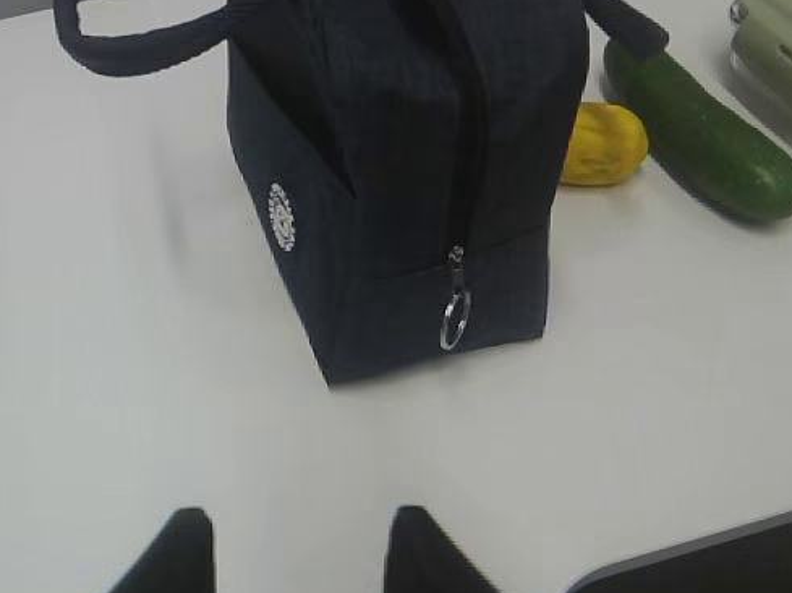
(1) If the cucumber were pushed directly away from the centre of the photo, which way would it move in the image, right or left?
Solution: Right.
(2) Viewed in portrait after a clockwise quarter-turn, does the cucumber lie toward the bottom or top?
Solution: Bottom.
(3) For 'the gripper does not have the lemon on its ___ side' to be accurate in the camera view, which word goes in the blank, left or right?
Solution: Left.
